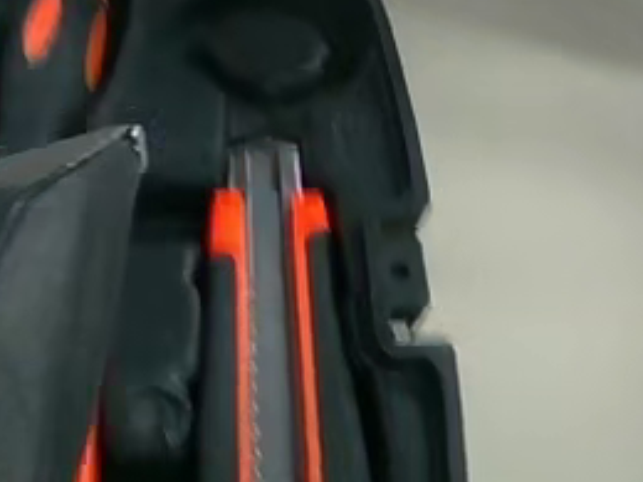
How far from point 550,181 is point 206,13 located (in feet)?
0.36

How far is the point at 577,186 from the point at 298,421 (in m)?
0.12

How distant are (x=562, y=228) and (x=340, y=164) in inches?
2.61

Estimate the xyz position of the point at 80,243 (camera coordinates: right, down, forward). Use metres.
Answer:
(-0.021, 0.000, 0.088)

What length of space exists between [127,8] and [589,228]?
14.3 centimetres

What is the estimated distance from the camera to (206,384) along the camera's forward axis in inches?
8.28

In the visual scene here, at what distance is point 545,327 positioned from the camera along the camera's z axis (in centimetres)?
24.7

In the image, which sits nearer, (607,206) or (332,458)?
(332,458)

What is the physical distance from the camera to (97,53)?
0.27m

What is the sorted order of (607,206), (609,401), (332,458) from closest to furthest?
(332,458), (609,401), (607,206)

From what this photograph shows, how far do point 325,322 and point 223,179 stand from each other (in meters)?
0.05

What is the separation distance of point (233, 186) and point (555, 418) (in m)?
0.10

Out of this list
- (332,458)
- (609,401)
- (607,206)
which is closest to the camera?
(332,458)

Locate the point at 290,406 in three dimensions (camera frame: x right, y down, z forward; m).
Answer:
(-0.006, 0.034, 0.209)

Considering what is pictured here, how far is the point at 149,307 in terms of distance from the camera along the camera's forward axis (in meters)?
0.22

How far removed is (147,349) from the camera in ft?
0.69

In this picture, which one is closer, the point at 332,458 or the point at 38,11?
the point at 332,458

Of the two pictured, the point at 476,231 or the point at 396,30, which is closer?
the point at 476,231

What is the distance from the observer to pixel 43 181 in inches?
3.22

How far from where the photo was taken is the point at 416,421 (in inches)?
8.16

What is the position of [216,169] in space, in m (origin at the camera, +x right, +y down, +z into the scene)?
(-0.026, -0.018, 0.246)

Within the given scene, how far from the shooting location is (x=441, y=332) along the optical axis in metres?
0.24

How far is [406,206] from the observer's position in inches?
9.28
